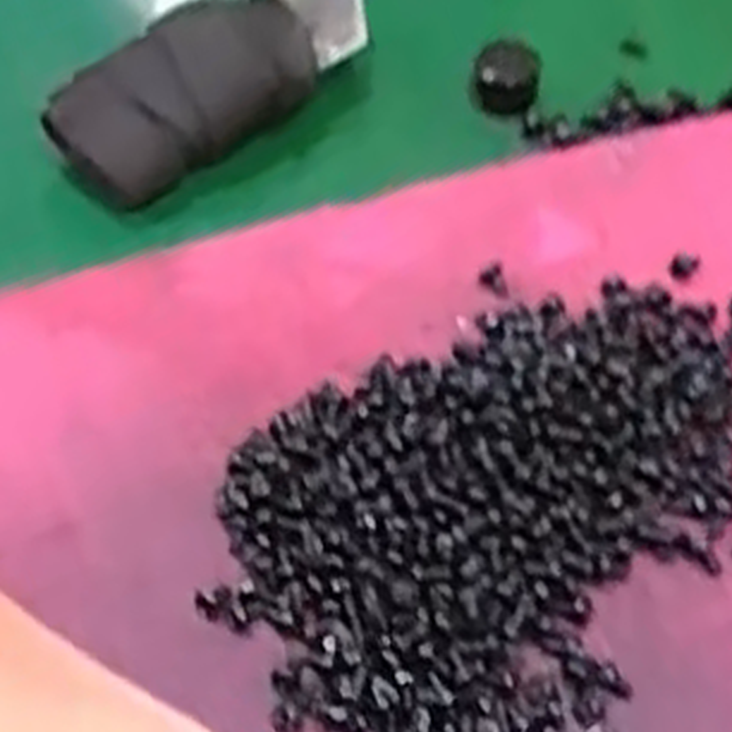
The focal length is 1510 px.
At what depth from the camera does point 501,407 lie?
0.865 feet

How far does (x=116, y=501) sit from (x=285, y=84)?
0.103 m

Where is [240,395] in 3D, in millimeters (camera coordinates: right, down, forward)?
(-23, 5, 276)

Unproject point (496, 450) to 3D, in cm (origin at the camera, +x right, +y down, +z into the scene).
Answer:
(2.2, 1.5, 26.1)

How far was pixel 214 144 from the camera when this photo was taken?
12.62 inches

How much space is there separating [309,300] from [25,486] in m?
0.066

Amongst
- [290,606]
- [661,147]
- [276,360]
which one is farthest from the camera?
[661,147]

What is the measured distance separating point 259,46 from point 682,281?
102mm

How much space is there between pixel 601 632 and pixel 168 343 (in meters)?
0.094

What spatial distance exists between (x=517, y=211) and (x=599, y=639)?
92mm

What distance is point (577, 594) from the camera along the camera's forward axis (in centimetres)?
25.4

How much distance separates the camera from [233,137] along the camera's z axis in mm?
321

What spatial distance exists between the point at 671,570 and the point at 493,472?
0.112ft

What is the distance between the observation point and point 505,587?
0.249m

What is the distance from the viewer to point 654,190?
0.311 meters

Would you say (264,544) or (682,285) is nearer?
(264,544)

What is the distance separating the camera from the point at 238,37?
1.072ft

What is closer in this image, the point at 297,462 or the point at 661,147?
the point at 297,462

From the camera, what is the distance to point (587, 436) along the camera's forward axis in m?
0.266

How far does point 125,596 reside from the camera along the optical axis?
251 mm

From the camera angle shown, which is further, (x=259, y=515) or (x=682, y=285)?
(x=682, y=285)

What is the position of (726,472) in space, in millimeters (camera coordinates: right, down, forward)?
(62, 19, 269)

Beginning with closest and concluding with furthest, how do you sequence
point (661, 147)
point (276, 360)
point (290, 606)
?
point (290, 606), point (276, 360), point (661, 147)
